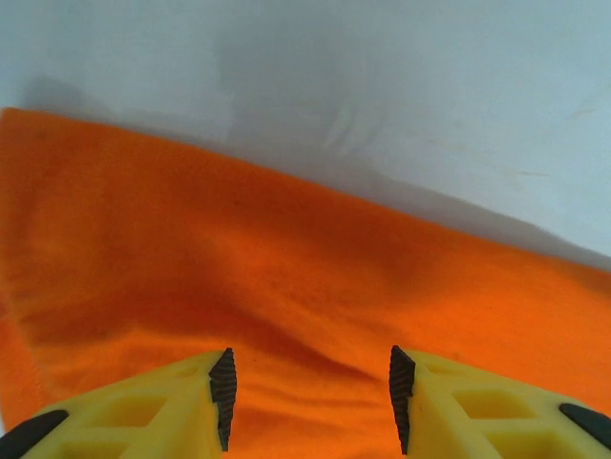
If I'm looking through this camera, how far away is the spot at pixel x=168, y=149?
Answer:
It's roughly 0.096 m from the lens.
Need depth of the spot at pixel x=265, y=106 from the camera.
Answer:
Roughly 0.097 m from the viewpoint.
How far from the camera would you say the spot at pixel x=333, y=428 is?
Answer:
Roughly 0.127 m.
How far away does the spot at pixel x=84, y=120 sit from the point where this was shot?
Answer:
It's about 0.095 m away.
Does the gap between the lens and the spot at pixel x=334, y=265 exceed 0.2 m? Yes or no?
Answer:
no
In this picture, how far from the camera is the spot at pixel x=213, y=277?
Answer:
Roughly 0.109 m.
